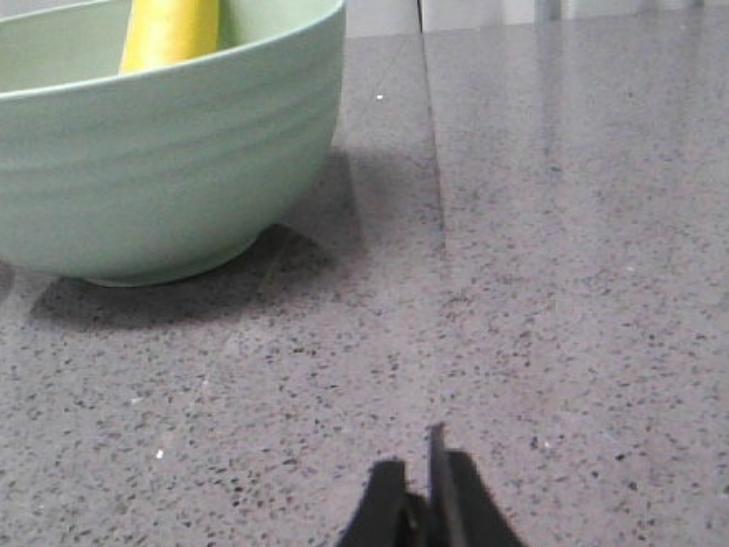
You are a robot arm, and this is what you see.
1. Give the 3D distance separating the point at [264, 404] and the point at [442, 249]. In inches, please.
about 4.6 inches
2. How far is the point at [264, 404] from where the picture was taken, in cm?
about 26.6 centimetres
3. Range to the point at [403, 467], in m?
about 0.107 metres
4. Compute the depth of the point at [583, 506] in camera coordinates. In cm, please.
about 20.6 centimetres
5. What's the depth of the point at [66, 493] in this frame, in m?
about 0.241 metres
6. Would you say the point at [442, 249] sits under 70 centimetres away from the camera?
yes
